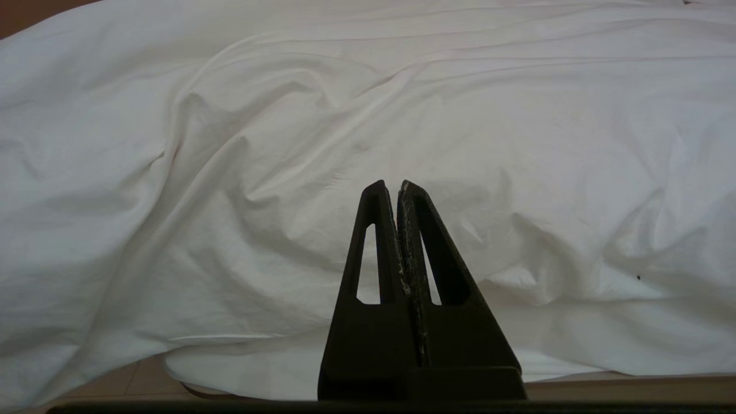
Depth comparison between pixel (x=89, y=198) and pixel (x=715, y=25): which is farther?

pixel (x=715, y=25)

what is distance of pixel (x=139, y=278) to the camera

340 millimeters

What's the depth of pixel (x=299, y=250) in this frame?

325 millimeters

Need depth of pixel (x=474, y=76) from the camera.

371 millimeters

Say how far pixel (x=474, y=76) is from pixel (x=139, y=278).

375 millimeters

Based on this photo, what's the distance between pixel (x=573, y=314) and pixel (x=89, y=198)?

494 millimeters

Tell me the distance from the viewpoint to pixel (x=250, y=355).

440 millimeters

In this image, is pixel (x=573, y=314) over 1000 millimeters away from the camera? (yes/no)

no

